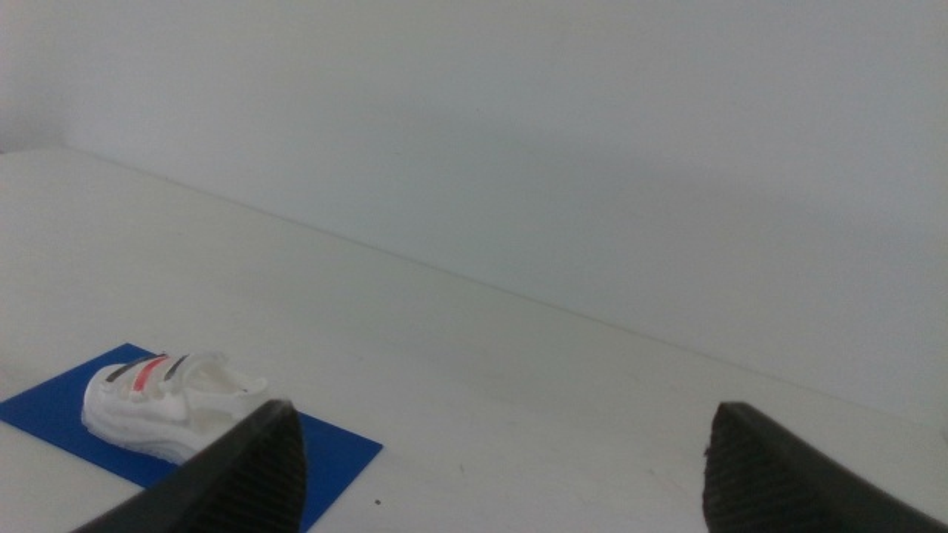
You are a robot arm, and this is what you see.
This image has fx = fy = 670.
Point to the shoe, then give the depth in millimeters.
x=160, y=400, 355mm

